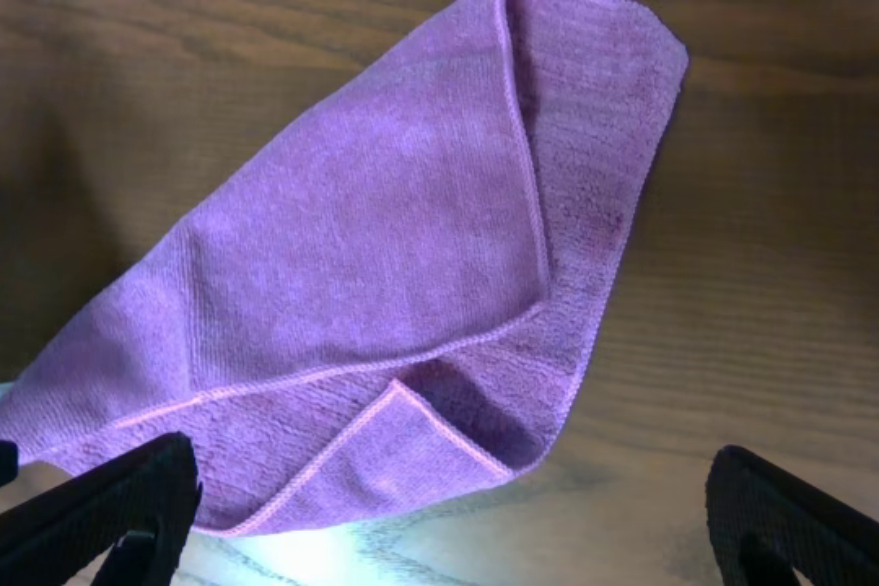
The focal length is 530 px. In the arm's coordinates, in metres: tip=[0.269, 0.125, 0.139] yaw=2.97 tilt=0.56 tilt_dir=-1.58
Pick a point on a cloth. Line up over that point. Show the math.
Cloth: at (347, 327)
Where the gripper would land: (483, 408)
Offset right in the image ≈ -0.062 m
Offset up in the image ≈ 0.036 m
Image right, in the arm's axes = (cos(yaw), sin(yaw)) = (cos(2.97), sin(2.97)) = (-0.985, 0.171)
Image up, in the arm's axes = (-sin(yaw), cos(yaw)) = (-0.171, -0.985)
Move = offset right × image right + offset up × image up = -0.062 × (-0.985, 0.171) + 0.036 × (-0.171, -0.985) = (0.055, -0.046) m
Goal = tip + move = (0.269, 0.125) + (0.055, -0.046) = (0.324, 0.079) m
Distance to move = √(0.055² + (-0.046)²) = 0.072 m
Lined up already (within 0.02 m)? 0.072 ≥ 0.02, so no
